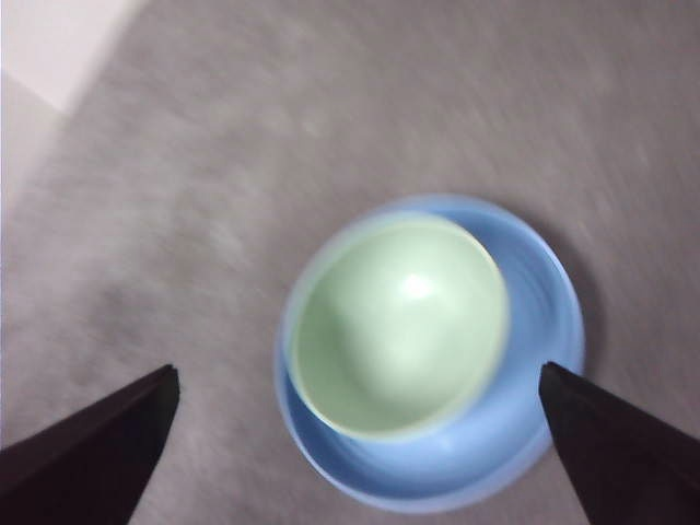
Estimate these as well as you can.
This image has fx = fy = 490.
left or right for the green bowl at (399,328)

Right

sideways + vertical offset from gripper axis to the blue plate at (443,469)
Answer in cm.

5cm to the right, then 15cm down

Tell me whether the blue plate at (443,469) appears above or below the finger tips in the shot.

Below

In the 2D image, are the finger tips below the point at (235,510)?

No

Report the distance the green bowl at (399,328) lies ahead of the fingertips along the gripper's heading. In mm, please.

Approx. 203mm

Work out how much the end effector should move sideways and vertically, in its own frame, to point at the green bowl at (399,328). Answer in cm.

3cm to the right, then 10cm down

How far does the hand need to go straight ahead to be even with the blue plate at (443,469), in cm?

Approx. 13cm

